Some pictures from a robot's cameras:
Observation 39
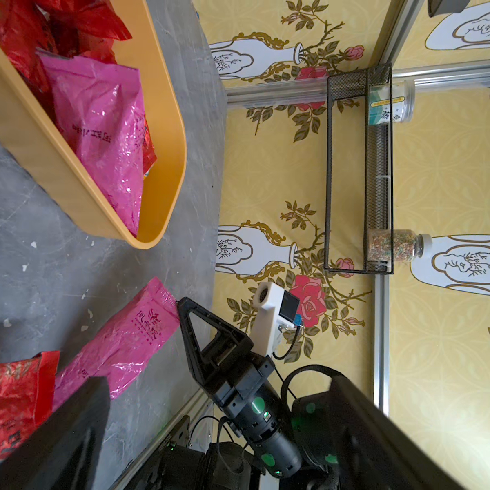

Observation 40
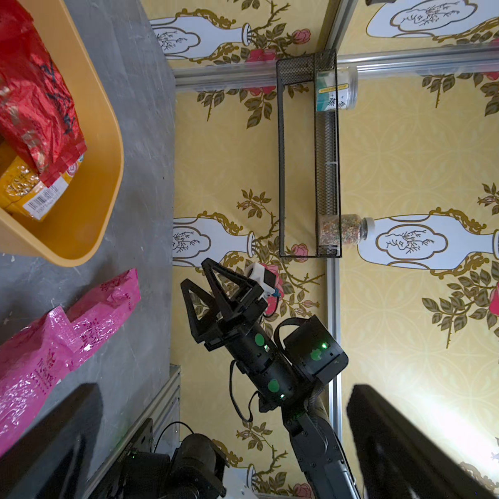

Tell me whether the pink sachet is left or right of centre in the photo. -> Left.
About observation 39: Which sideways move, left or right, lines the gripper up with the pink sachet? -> Left.
